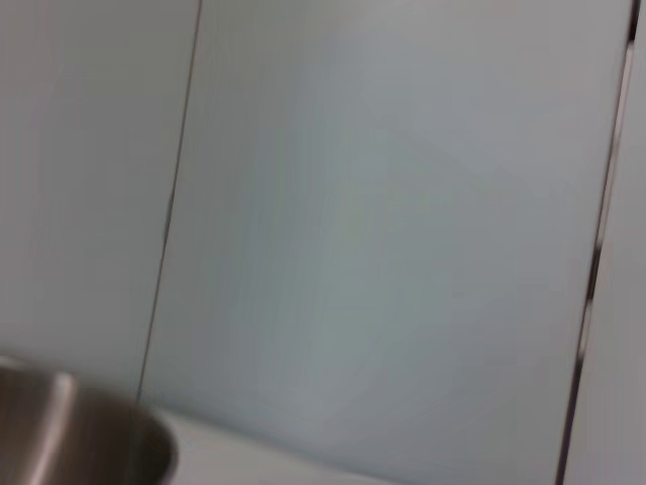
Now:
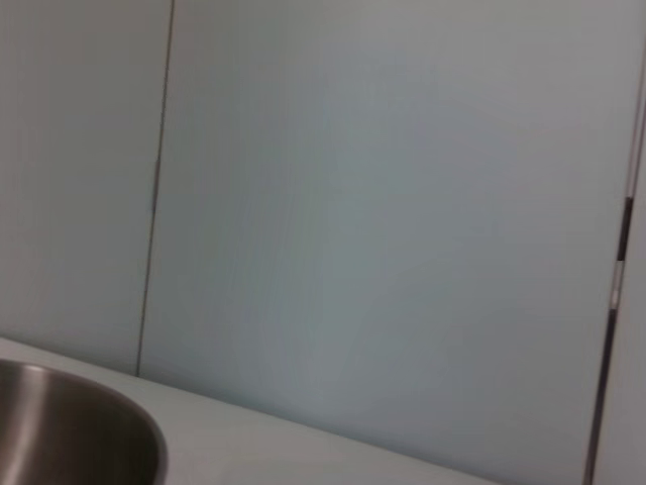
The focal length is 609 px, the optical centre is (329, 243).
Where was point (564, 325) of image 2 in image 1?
[537, 366]
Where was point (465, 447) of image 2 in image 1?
out of view
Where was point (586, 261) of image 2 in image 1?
[558, 307]
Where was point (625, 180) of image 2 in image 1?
[592, 236]
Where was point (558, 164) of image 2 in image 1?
[534, 219]
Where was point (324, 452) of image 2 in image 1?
out of view
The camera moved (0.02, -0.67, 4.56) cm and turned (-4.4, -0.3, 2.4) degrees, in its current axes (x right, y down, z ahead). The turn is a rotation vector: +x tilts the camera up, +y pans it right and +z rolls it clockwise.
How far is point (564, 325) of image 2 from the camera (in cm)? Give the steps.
Same point in image 1: (537, 366)
Lens distortion: small
Without the rotation = (537, 366) rotated by (4.4, 0.3, -2.4) degrees = (542, 309)
Parallax in x = 542 - 564 = -22 px
Pixels from centre = 542 - 329 = 213 px
Depth = (focal length × move right - pixels from centre × move ahead) / parallax = (609 × 0.02 - 213 × 4.56) / (-22) = (12.18 - 971.28) / (-22) = -959.1 / (-22) = 43.6 cm
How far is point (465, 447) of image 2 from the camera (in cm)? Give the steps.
Same point in image 1: out of view, so can't triangulate
Depth by eye ≈ 47.2 cm
